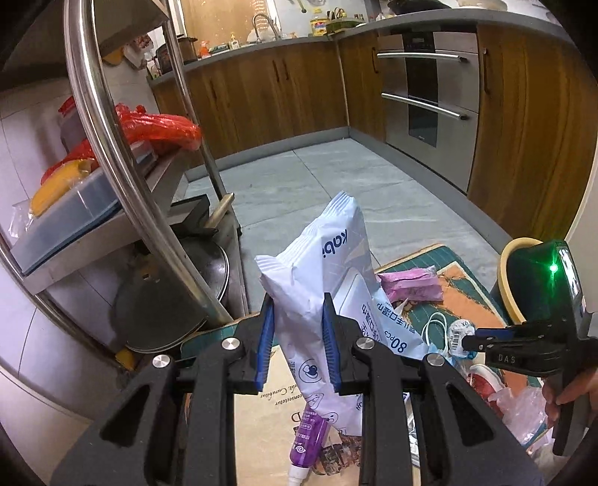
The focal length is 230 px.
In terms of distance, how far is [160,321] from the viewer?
1.224ft

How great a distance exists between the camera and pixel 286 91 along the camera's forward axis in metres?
1.22

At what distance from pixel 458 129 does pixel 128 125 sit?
917 millimetres

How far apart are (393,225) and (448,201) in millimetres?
298

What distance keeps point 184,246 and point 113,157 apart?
0.40 m

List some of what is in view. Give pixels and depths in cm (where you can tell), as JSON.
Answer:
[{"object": "steel rack", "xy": [111, 123]}, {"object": "purple tube", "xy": [308, 445]}, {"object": "oven", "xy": [429, 104], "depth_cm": 62.6}]

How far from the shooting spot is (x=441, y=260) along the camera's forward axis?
0.35 meters

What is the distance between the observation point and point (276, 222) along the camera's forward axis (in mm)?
917

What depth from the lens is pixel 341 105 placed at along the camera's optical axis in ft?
4.45

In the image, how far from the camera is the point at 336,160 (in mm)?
1260

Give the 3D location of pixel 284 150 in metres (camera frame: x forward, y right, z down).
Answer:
(1.488, -0.079, -0.651)

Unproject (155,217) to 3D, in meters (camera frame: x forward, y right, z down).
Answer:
(0.215, -0.152, -0.031)

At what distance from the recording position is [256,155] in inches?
57.59

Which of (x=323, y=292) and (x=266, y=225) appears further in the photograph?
(x=266, y=225)

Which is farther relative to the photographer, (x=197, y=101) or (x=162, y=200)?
(x=197, y=101)

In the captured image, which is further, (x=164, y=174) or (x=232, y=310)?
(x=232, y=310)

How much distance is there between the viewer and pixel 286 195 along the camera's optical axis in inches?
41.62

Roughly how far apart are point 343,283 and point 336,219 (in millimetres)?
40
